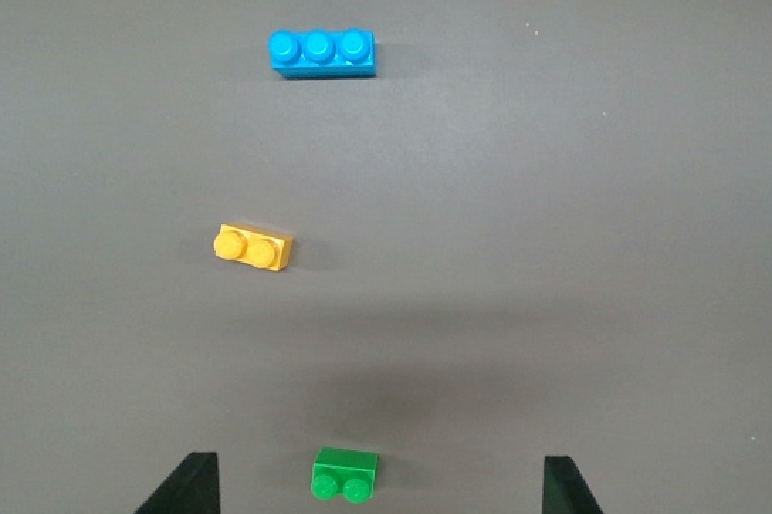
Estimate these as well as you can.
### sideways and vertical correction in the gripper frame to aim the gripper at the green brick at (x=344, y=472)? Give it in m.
0.065 m to the left and 0.184 m down

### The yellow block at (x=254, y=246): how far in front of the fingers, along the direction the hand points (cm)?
35.5 cm

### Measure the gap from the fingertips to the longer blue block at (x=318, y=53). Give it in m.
0.416 m

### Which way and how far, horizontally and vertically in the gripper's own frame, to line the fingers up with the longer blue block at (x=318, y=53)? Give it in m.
0.080 m to the left and 0.216 m up

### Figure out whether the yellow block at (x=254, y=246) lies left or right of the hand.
Left

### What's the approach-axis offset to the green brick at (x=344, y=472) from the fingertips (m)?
0.369 m

